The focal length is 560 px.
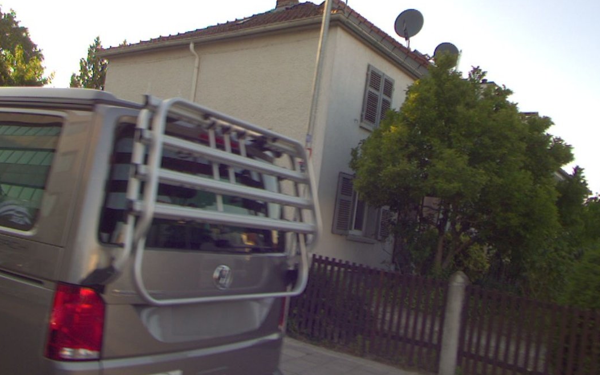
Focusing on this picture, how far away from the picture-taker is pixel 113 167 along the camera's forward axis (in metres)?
2.39

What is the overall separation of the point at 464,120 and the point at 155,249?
8.60 meters

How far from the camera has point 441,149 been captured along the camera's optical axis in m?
10.2

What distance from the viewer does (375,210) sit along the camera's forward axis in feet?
47.5

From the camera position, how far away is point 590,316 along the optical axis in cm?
580

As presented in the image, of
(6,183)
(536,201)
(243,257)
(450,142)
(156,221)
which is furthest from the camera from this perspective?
(450,142)

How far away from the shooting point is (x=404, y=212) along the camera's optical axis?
12.9m

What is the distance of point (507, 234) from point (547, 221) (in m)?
1.47

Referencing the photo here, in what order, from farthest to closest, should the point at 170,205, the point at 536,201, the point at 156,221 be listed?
the point at 536,201, the point at 170,205, the point at 156,221

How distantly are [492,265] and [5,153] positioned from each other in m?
14.2

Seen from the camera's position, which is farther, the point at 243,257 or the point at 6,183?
the point at 243,257

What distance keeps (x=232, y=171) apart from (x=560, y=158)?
31.2ft

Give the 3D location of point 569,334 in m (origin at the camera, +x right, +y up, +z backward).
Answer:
(2.72, -1.44, -5.90)

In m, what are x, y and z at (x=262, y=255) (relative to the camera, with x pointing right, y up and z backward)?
(-0.22, -0.38, -3.26)

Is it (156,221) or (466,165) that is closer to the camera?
(156,221)

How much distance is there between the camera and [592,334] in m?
5.79

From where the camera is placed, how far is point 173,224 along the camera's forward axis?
2.47m

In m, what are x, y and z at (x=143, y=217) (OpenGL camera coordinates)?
(-0.65, -0.12, -2.27)

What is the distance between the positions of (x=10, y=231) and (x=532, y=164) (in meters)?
10.1

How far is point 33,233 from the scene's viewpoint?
7.92ft

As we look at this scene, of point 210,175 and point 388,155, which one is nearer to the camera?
point 210,175

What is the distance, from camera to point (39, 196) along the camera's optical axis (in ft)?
7.92

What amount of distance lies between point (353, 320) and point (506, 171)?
4707mm
